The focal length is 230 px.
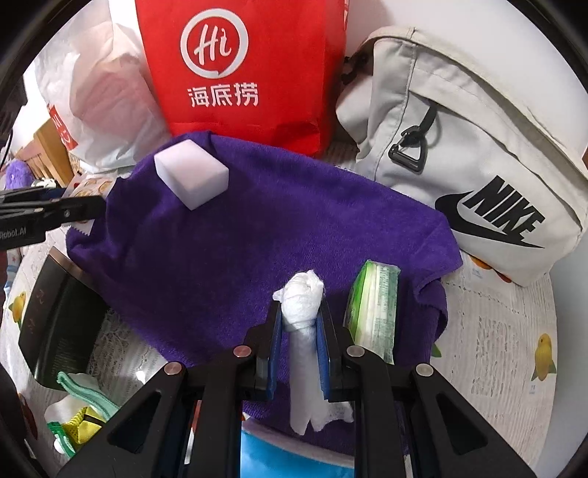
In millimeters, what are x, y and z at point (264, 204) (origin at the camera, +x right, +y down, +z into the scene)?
(-34, -45, 221)

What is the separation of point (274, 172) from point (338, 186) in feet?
0.231

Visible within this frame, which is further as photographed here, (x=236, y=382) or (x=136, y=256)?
(x=136, y=256)

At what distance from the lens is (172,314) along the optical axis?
0.158m

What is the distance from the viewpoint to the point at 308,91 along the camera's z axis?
7.05 inches

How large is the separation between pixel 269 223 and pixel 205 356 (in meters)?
0.129

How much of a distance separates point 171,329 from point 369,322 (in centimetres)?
14.5

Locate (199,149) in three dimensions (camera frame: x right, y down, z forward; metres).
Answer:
(-0.109, -0.110, 0.214)

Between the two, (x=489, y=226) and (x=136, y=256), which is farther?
(x=136, y=256)

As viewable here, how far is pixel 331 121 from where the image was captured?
235 millimetres

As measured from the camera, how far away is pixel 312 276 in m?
0.124

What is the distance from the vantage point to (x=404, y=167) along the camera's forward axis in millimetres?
172

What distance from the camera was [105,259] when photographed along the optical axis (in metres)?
0.169

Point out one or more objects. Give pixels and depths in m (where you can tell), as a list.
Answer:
- white sponge block [191,177]: 0.196 m
- green tissue pack [375,316]: 0.112 m
- twisted white tissue [302,298]: 0.111 m
- grey Nike bag [459,154]: 0.137 m
- counter [496,331]

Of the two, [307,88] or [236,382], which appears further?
[307,88]

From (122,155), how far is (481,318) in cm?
49.6

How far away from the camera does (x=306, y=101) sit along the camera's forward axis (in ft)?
0.617

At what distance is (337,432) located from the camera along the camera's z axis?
0.347 feet
